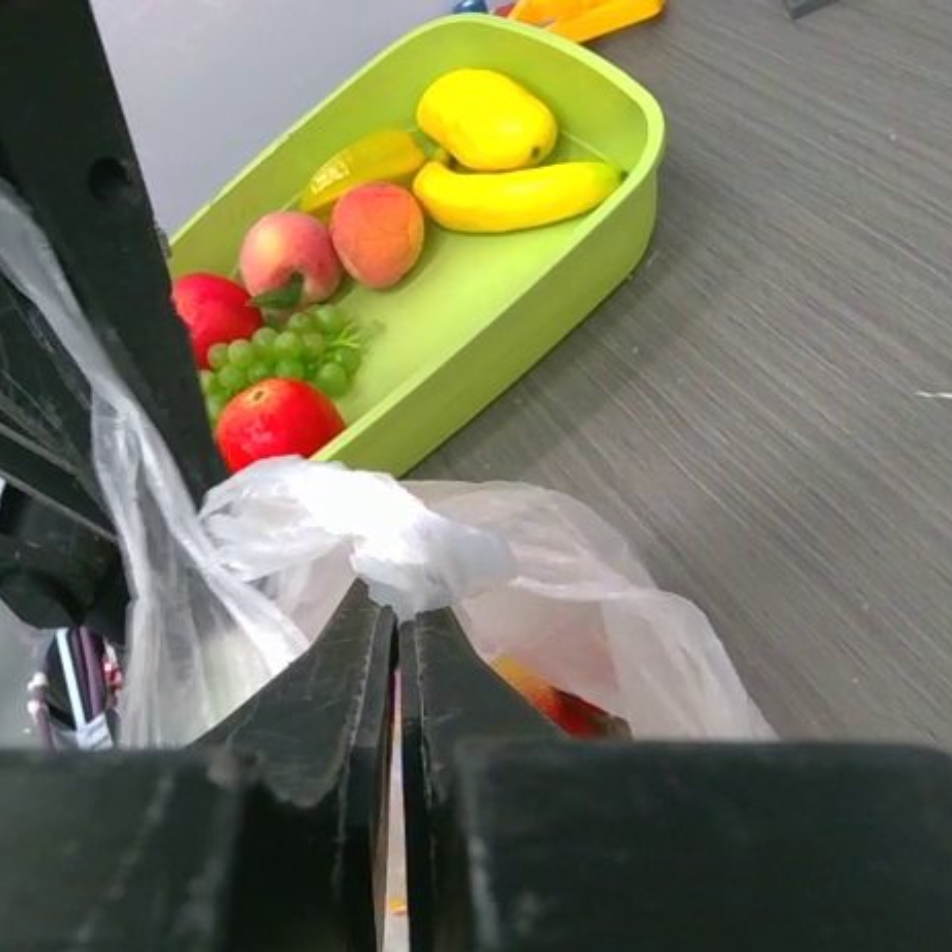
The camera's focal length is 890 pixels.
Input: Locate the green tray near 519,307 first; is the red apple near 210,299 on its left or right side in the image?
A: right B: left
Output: B
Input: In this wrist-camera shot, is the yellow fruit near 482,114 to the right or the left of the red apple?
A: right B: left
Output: A
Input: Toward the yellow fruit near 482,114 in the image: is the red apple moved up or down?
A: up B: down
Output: A
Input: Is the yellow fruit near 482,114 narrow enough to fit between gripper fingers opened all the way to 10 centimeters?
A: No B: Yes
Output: B
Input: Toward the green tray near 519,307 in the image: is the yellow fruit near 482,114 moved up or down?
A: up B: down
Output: B
